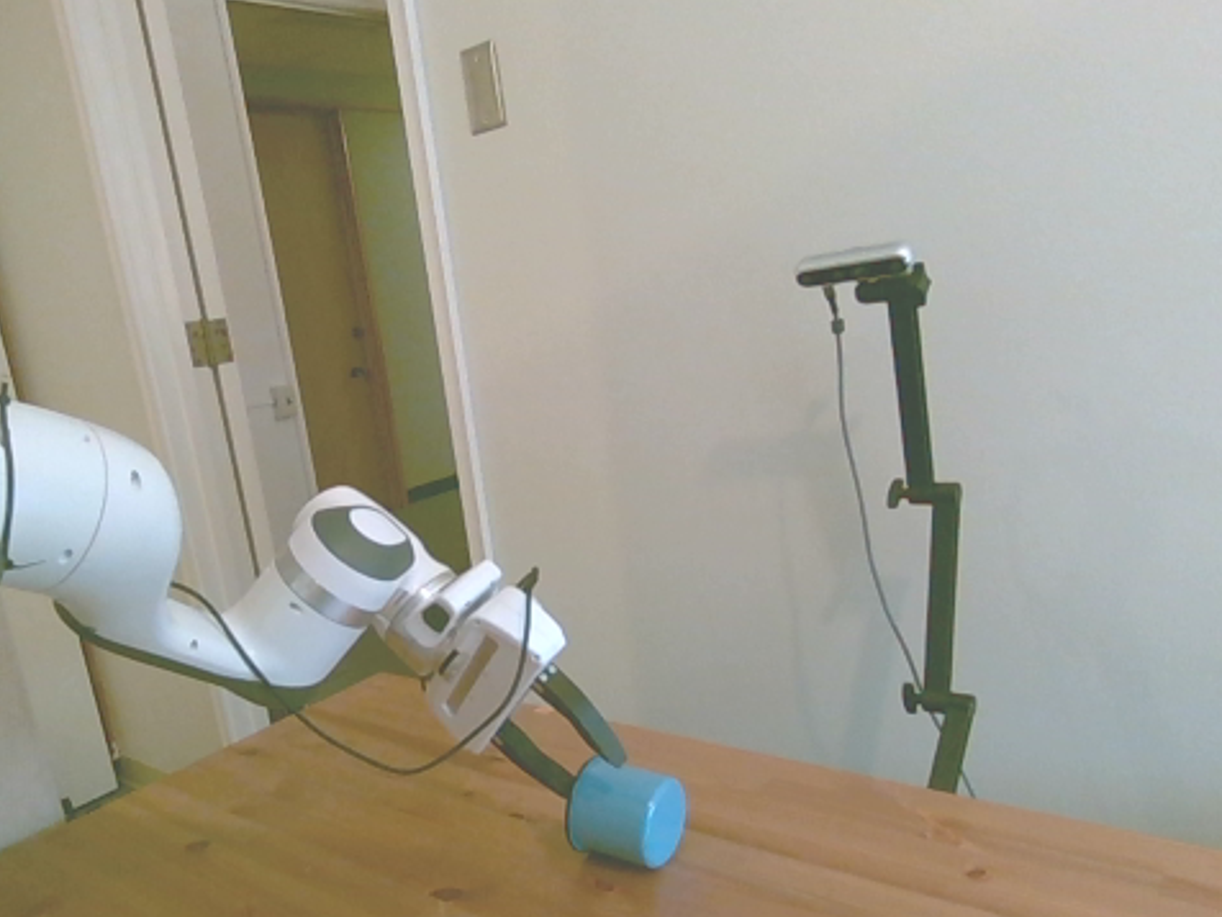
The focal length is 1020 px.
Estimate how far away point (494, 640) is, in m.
0.840
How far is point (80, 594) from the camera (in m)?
0.625
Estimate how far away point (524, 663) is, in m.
0.824
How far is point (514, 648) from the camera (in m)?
0.821
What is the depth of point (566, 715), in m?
0.839
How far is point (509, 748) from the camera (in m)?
0.923
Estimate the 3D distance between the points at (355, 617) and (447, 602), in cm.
7.5
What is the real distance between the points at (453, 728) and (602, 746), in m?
0.176
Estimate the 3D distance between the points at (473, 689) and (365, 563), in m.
0.171
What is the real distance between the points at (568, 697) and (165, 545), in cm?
35.1
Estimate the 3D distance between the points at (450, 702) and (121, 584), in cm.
37.2
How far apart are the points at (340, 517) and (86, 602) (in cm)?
21.9
